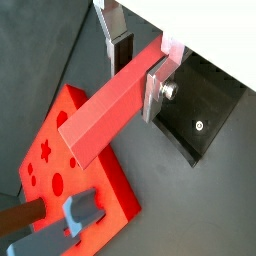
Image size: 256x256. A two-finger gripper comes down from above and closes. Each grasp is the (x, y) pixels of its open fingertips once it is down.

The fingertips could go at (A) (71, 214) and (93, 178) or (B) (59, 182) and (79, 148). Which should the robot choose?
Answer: A

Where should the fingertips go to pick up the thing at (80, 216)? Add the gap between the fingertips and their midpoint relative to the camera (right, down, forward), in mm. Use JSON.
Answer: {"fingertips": [[76, 177], [97, 244]], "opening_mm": 85, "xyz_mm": [-61, 95, 247]}

